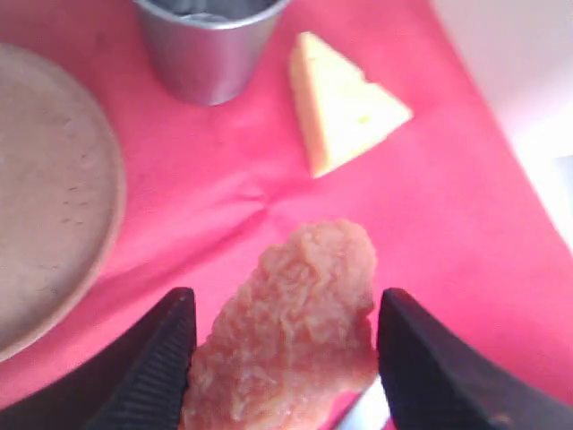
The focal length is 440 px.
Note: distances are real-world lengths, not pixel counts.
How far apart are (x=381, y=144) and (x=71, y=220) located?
161 millimetres

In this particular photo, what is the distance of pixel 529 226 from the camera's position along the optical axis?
240mm

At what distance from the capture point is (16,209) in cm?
20.2

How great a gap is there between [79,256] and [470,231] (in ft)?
0.641

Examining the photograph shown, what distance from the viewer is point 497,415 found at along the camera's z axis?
6.4 centimetres

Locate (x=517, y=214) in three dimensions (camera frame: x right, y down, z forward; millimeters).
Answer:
(126, 9, 241)

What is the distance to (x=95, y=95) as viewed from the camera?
226mm

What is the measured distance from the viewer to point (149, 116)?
228mm

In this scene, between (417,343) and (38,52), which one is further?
(38,52)

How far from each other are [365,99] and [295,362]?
15.4cm

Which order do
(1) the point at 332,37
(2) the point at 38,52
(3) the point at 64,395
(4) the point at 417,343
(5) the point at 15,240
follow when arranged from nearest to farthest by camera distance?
(3) the point at 64,395 < (4) the point at 417,343 < (5) the point at 15,240 < (2) the point at 38,52 < (1) the point at 332,37

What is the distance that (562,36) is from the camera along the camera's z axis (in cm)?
19.1

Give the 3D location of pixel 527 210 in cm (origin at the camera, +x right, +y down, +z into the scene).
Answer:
(13.2, 0.7, 24.2)

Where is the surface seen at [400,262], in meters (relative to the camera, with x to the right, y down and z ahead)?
(0.060, 0.034, 0.230)

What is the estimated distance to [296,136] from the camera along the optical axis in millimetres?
238

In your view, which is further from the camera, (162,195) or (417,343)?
(162,195)

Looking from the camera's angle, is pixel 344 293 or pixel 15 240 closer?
pixel 344 293

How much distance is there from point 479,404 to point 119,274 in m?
0.175

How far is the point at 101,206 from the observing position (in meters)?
0.205

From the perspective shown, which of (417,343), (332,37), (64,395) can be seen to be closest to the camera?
(64,395)

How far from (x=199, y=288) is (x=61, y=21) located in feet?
0.513

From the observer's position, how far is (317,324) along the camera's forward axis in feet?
0.314

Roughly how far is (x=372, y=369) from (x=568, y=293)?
18.1cm
